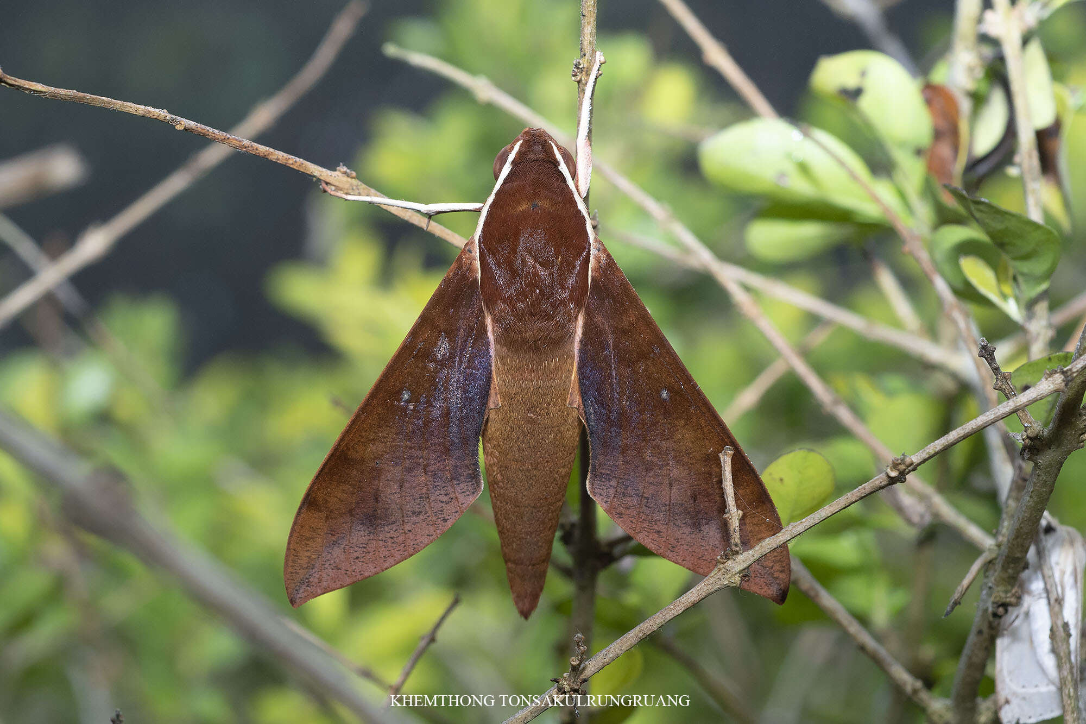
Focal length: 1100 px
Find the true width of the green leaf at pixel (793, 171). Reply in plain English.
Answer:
The estimated width of the green leaf at pixel (793, 171) is 1.0 cm.
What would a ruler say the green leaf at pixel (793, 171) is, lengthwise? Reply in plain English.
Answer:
End to end, the green leaf at pixel (793, 171) spans about 2.3 cm.
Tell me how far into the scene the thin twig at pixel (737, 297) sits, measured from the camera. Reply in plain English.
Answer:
Looking through the camera, the thin twig at pixel (737, 297) is about 11.6 cm away.
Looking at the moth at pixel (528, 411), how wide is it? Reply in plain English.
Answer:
Edge to edge, the moth at pixel (528, 411) spans 4.6 cm.
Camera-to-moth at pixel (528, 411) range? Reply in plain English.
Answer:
From the lens, the moth at pixel (528, 411) is about 10.8 cm away.
